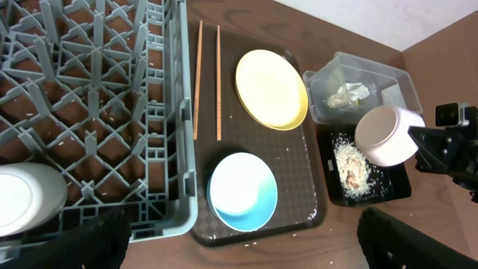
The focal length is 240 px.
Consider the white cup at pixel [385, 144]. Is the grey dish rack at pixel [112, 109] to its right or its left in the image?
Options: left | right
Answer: left
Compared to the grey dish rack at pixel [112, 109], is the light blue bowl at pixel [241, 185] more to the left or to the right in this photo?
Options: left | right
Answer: right
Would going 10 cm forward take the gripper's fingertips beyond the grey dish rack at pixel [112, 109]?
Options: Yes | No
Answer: No
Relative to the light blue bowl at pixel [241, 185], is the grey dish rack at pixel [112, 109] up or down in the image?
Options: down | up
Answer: up
